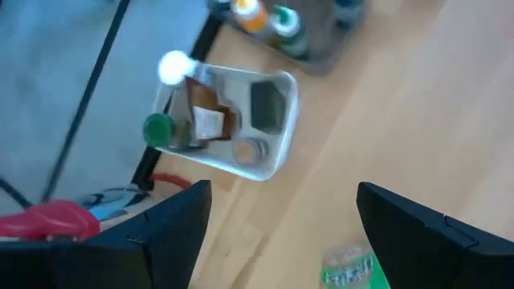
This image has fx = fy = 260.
Which image half, right or left, should the arm drop a lid in so it shares a side with the green packet seen at x=352, y=271?
A: right B: left
A
If the robot turned its wrist camera as little as possible so that the white cap seen at x=177, y=65 just slipped out of view, would it turn right or left?
A: right B: left
A
Tapping the green packet seen at x=352, y=271 on its left side as the camera sees it: will that move the green packet seen at x=352, y=271 away from the white cap seen at x=177, y=65?
A: yes B: no
A
